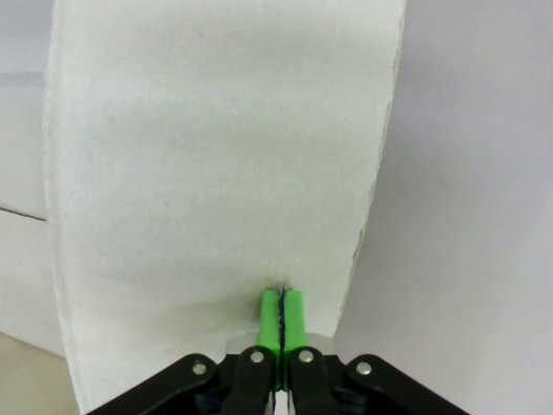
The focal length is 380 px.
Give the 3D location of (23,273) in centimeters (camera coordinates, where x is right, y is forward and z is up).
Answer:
(-19.0, 23.6, -5.0)

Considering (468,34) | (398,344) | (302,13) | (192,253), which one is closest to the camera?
(302,13)

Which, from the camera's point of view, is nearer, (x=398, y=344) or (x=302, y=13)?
(x=302, y=13)

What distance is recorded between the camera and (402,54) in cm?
18.2

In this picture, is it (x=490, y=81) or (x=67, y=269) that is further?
(x=490, y=81)

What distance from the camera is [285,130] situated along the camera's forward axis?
114 mm

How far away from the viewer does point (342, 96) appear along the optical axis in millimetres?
112

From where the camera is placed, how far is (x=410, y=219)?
0.21 metres

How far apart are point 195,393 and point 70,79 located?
9.6cm

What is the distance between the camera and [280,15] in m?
0.10

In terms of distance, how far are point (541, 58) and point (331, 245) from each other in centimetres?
18.1

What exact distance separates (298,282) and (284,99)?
0.210 feet

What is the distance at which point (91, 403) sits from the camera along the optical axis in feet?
0.45

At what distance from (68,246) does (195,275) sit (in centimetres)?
4.5

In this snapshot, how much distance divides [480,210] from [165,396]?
201 millimetres

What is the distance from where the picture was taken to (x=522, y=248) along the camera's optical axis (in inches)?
8.39

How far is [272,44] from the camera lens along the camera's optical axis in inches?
4.11

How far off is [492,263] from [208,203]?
19.5 cm

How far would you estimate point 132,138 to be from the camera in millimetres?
107

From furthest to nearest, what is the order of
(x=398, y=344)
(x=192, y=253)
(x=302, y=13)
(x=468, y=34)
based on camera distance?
(x=398, y=344) > (x=468, y=34) > (x=192, y=253) > (x=302, y=13)

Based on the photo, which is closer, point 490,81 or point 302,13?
point 302,13

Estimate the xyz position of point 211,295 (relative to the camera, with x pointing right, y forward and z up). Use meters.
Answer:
(-0.023, 0.130, -0.031)

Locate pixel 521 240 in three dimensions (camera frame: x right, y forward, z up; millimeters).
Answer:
(163, 212, -22)
